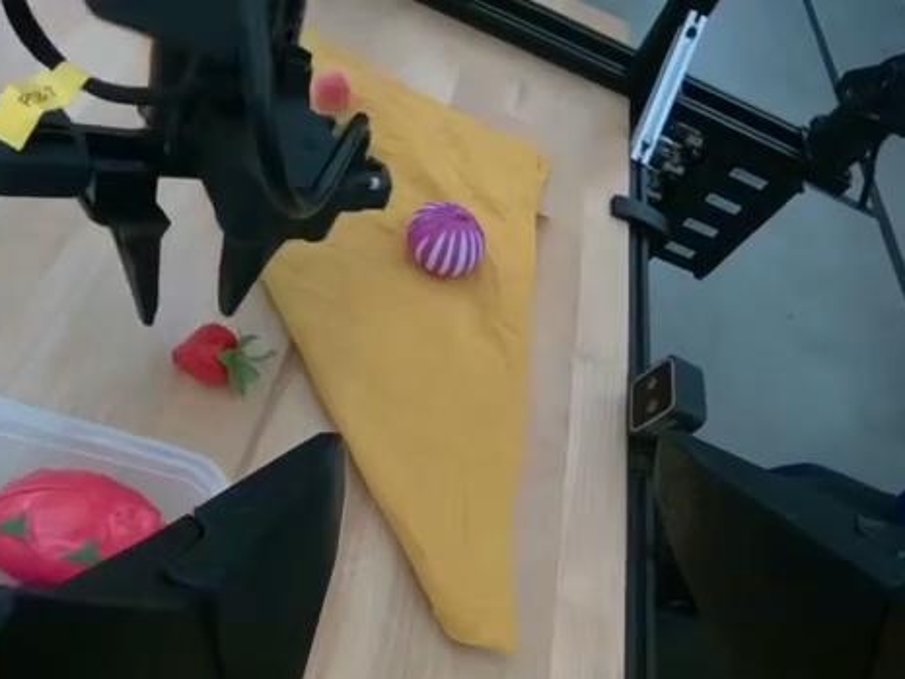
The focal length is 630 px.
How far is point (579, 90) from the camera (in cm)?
67.0
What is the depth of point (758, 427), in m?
1.694
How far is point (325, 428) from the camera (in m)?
0.358
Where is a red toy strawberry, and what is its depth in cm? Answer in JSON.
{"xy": [213, 358], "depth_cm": 33.2}
